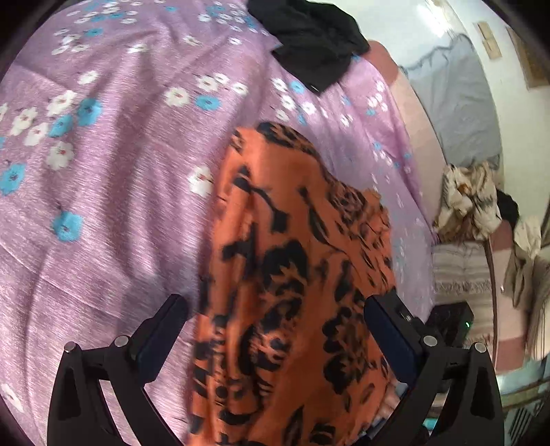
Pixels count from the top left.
Operator: Distance of pixel column 175, row 351 from the lens? In cm, please.
Robot: 9.5
Operator: how far is it pixel column 175, row 351 to pixel column 142, row 239
In cm, please.
Robot: 6.5
Operator: please estimate depth for pixel column 138, row 243
In cm, please.
Robot: 9.7
Operator: Less than 5 centimeters from the camera: is that where pixel column 142, row 239 is? (Y/N)
Robot: N
Operator: Guess how far pixel column 134, row 255 is from the lens. In cm, please.
Robot: 9.4
Operator: farther from camera: pixel column 281, row 84 or pixel column 188, row 320?
Robot: pixel column 281, row 84
Operator: Measure pixel column 134, row 255 to pixel column 281, row 84, straight line. In cm, please.
Robot: 27.5
